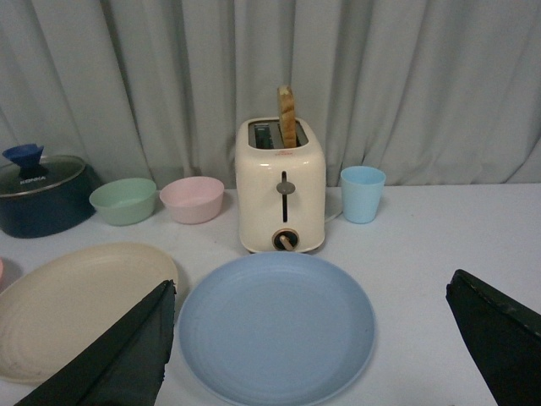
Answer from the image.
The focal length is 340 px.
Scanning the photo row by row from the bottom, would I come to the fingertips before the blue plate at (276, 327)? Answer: Nope
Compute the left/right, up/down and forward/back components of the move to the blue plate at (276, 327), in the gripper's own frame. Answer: Left by 0.1 cm, down by 26.2 cm, forward by 20.4 cm
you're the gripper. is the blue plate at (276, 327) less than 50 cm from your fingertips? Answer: Yep
